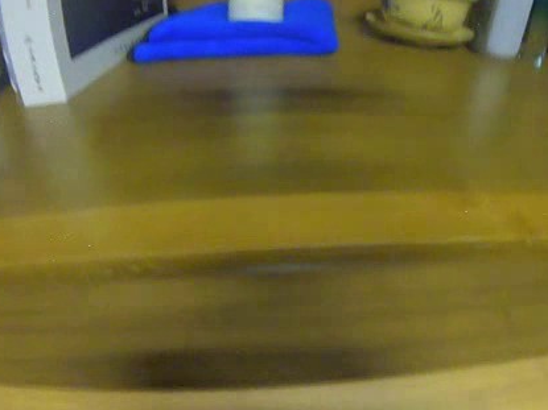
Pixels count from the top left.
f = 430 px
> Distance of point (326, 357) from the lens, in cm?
around 21.4 cm
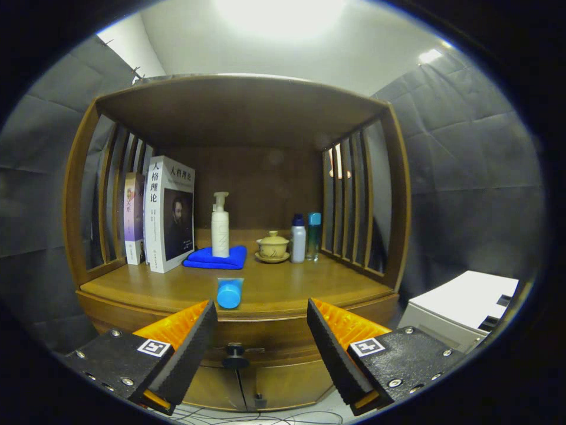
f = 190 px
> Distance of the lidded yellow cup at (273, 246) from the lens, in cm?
around 46.4 cm
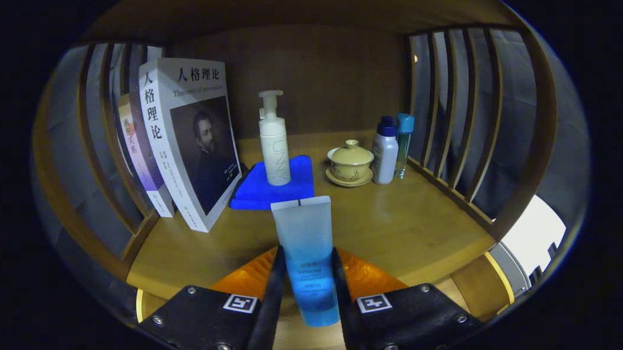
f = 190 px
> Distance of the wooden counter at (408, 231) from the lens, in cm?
around 24.4 cm
